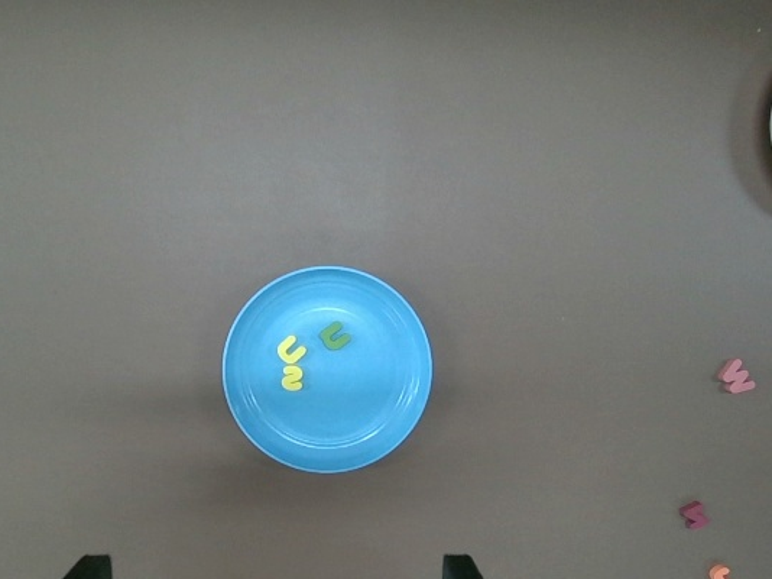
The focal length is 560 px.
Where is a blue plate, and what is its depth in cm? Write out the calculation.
Location: (327, 398)
Endpoints: (223, 369), (431, 369)
Size in the image = 431 − 223 = 208 px
Actual size ≈ 19.7 cm
Distance from the camera = focal length × actual size ÷ size in the image = 560 × 19.7 ÷ 208 = 53.0 cm
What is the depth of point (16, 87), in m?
0.512
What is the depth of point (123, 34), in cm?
50.8
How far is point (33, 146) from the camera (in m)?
0.520
